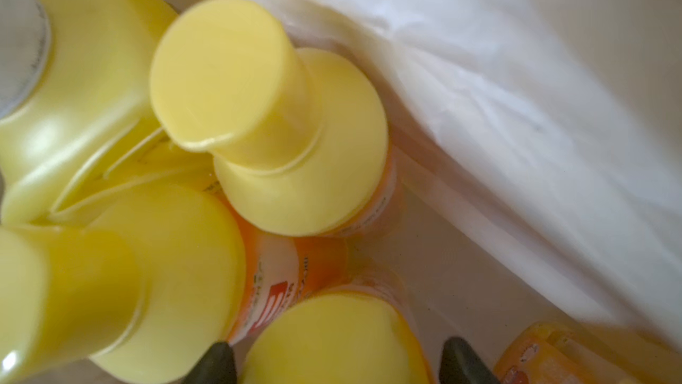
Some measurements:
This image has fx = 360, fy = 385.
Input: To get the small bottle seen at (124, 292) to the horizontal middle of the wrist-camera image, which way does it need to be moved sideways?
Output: Right.
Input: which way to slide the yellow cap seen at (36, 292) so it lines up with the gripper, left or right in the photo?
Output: Right.
